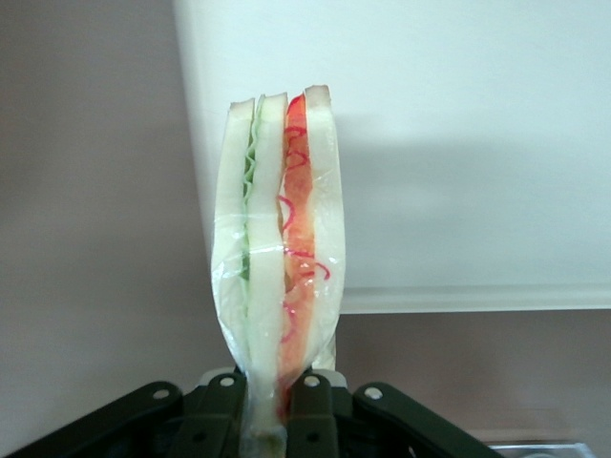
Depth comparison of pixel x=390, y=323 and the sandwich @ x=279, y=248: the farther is pixel x=390, y=323.
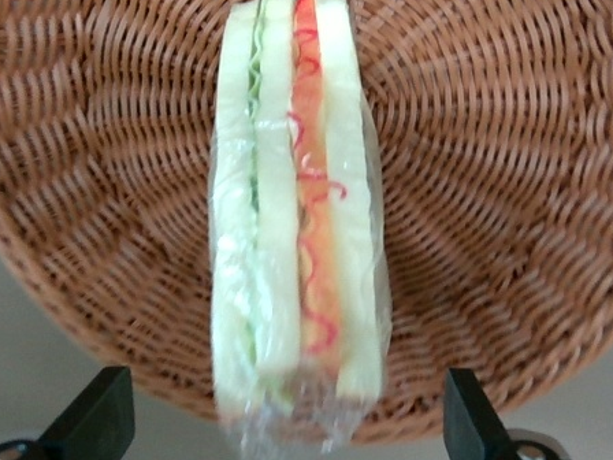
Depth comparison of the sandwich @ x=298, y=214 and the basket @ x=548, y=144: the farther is the basket.
